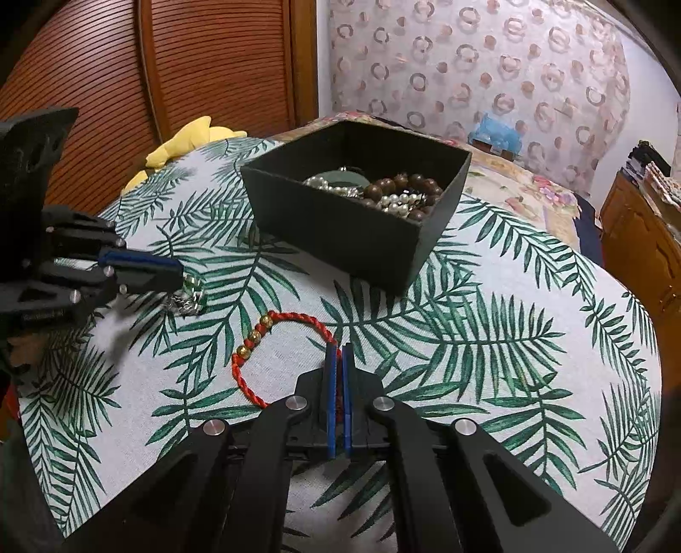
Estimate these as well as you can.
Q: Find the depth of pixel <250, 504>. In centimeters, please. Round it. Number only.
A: 4
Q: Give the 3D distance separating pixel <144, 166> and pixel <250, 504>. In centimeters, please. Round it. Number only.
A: 76
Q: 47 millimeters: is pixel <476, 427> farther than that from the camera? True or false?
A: true
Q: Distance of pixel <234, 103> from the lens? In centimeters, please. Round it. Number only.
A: 84
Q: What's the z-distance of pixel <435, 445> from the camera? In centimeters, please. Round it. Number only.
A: 7
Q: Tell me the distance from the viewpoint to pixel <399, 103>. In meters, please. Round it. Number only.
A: 1.62
